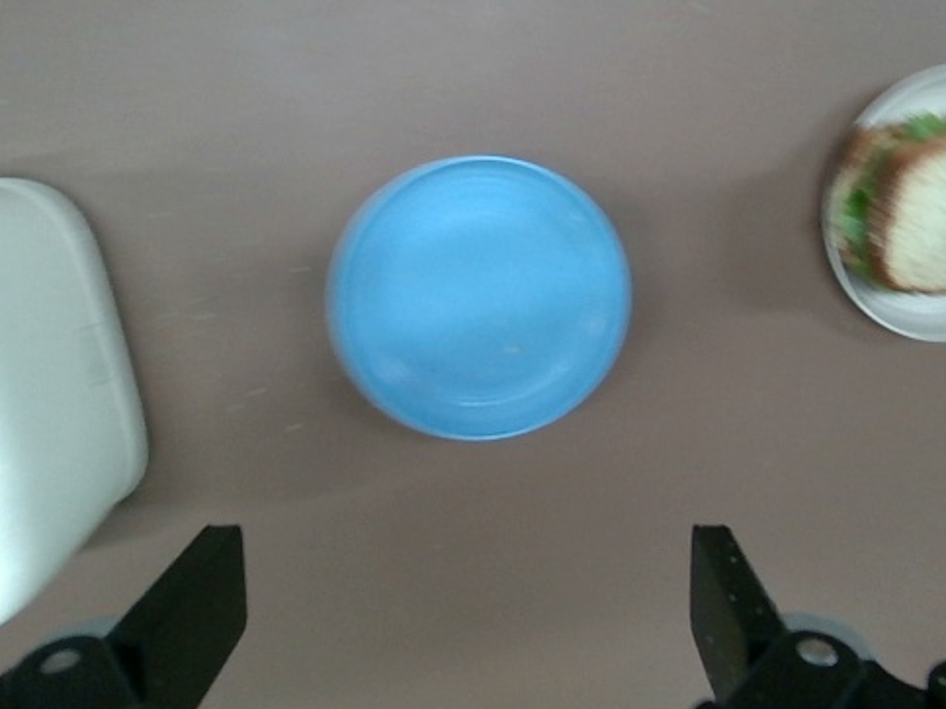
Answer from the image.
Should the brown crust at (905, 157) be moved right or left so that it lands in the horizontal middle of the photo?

left

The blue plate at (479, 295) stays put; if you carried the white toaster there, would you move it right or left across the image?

right

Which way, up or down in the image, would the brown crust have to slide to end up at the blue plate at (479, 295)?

down

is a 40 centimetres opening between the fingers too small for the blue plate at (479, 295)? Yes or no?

no

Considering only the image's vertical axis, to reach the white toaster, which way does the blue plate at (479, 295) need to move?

down

